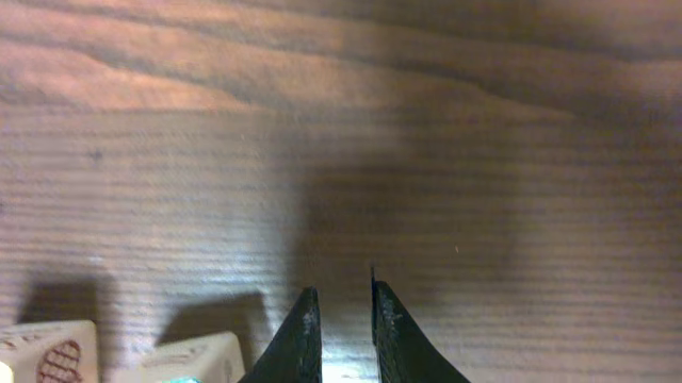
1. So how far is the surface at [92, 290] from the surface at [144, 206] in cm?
3.4
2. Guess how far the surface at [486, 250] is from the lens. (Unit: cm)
11.4
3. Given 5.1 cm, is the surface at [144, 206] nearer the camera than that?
No
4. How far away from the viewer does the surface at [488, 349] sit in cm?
11.3
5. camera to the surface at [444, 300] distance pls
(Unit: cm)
11.4
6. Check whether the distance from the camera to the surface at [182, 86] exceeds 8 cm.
Yes
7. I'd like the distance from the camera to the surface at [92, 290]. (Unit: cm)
11.7
